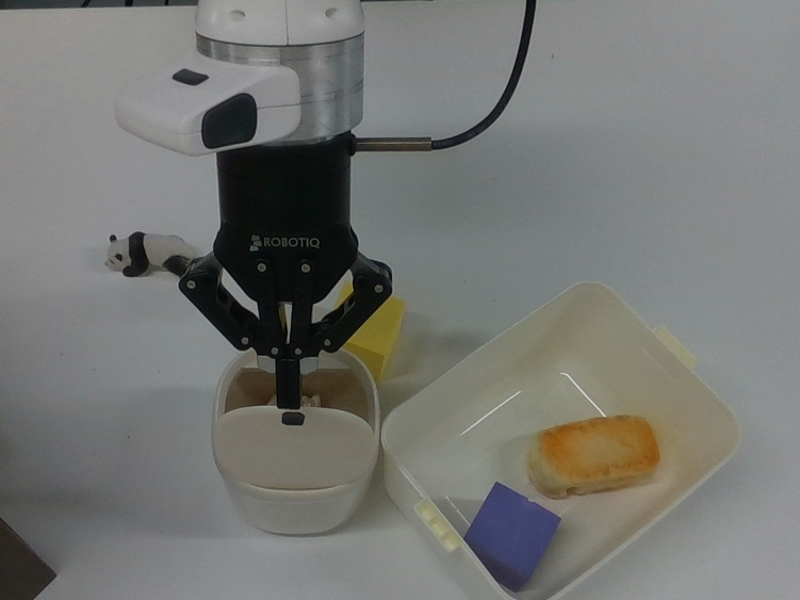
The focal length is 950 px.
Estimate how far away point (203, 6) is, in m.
0.474
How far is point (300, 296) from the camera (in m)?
0.553
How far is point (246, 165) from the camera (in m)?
0.500
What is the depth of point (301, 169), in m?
0.497
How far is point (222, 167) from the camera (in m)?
0.516
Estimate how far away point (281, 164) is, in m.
0.495
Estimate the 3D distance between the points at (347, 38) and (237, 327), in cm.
18.3
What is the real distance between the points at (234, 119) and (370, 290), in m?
0.140
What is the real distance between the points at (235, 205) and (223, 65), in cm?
7.8
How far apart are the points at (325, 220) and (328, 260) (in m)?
0.035
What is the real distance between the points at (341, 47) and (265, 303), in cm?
15.5
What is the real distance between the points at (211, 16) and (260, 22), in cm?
2.9
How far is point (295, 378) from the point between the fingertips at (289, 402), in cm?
2.7
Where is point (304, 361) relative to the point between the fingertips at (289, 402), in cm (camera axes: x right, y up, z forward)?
1.0, 2.6, -2.3
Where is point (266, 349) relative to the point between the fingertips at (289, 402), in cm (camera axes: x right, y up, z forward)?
-1.2, 3.4, -3.2
